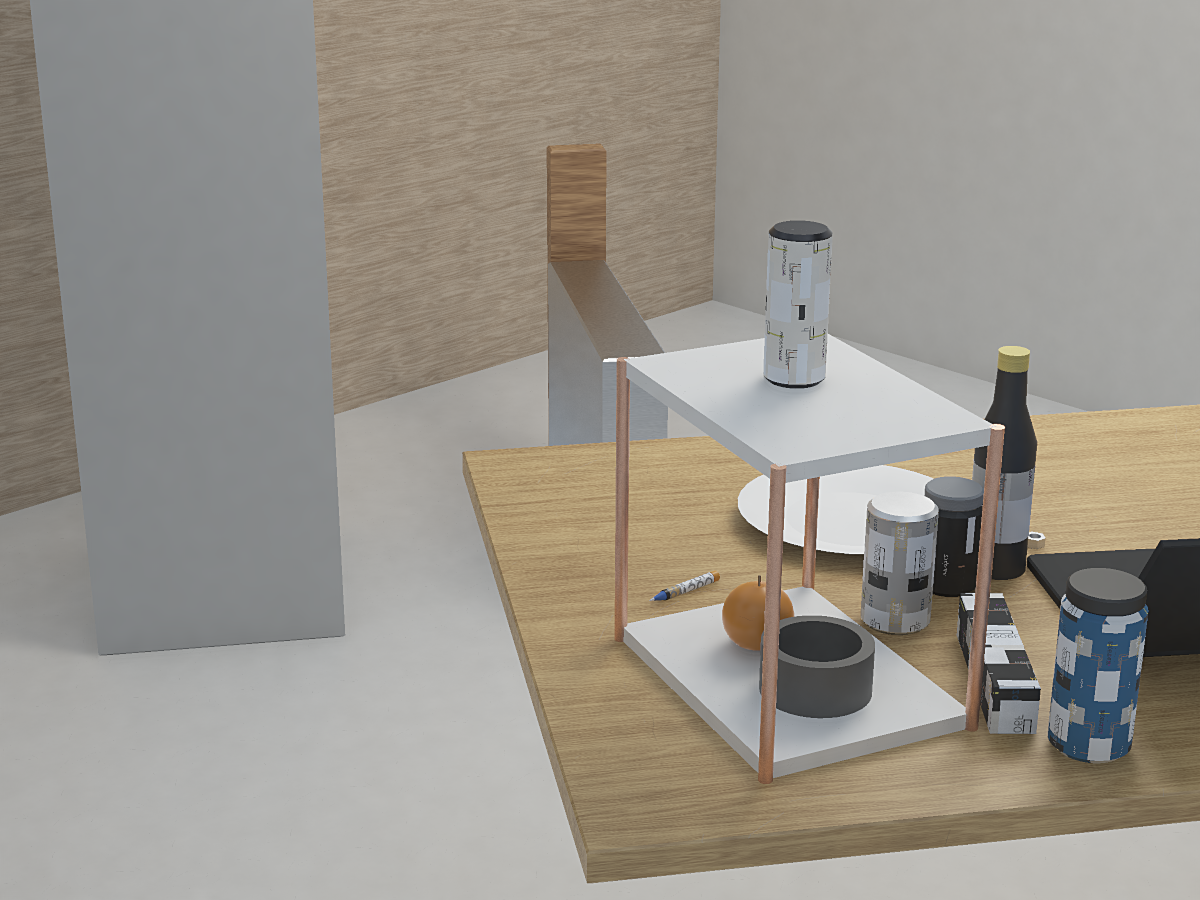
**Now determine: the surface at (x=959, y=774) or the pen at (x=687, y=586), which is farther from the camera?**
pen at (x=687, y=586)

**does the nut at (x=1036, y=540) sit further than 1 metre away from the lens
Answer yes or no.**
yes

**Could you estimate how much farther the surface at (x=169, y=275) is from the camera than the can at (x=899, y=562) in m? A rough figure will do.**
1.4

